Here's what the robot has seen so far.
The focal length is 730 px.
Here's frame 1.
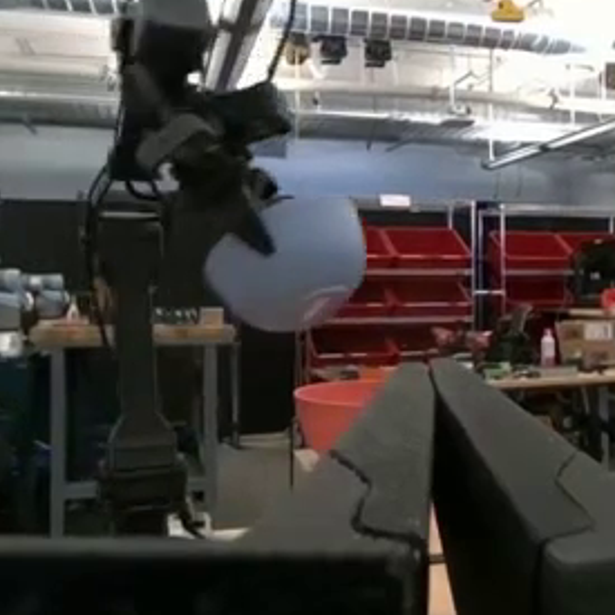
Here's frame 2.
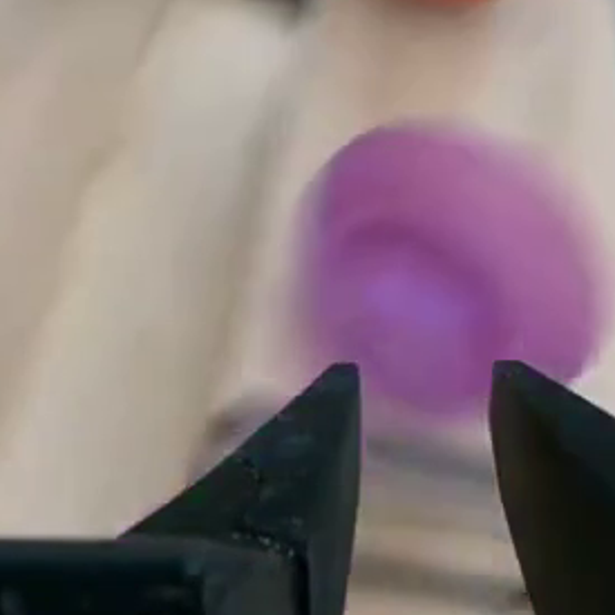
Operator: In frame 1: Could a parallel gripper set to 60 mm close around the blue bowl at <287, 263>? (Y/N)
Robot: N.
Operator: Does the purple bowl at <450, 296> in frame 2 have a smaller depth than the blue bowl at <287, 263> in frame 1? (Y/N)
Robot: Y.
